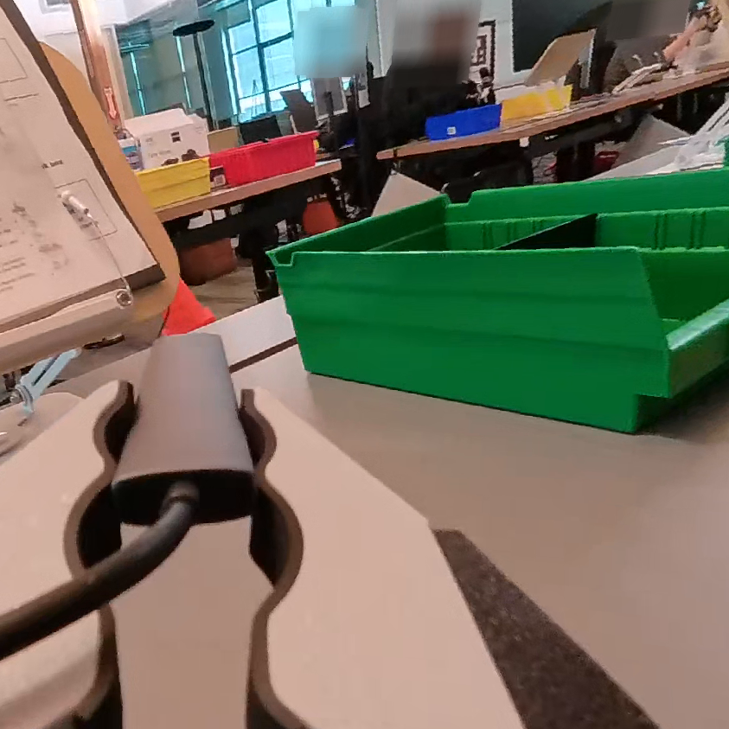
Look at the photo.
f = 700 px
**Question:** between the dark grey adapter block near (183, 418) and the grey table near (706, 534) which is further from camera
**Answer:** The grey table

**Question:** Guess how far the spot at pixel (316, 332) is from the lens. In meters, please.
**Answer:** 0.560 meters

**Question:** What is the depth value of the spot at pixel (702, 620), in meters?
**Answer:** 0.274 meters

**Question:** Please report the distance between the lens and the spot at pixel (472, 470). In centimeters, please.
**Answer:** 40.1 centimeters

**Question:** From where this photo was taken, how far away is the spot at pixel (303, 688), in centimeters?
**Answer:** 7.0 centimeters

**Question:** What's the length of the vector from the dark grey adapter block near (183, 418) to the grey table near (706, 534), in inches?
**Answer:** 10.9 inches

